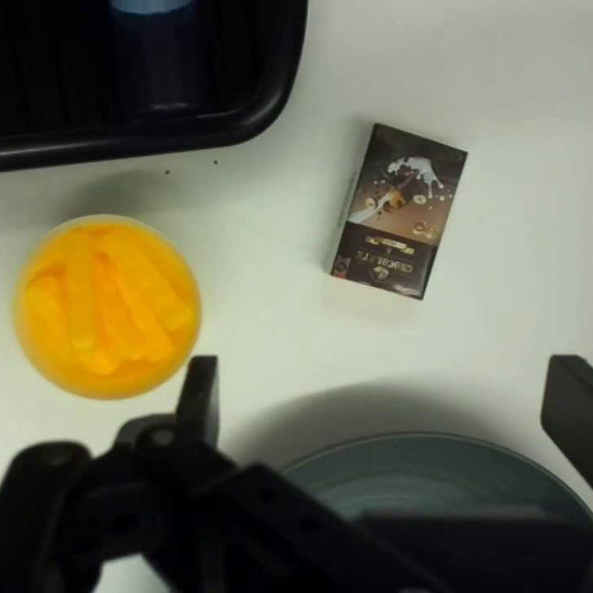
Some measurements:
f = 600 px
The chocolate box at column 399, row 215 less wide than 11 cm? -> Yes
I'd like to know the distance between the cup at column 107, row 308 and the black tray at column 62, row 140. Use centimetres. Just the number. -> 7.3
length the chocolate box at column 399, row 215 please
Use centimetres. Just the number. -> 7.5
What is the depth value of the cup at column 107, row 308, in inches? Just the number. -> 10.1
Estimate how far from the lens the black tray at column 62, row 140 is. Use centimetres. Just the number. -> 25.2
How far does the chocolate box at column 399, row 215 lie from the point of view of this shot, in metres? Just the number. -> 0.294
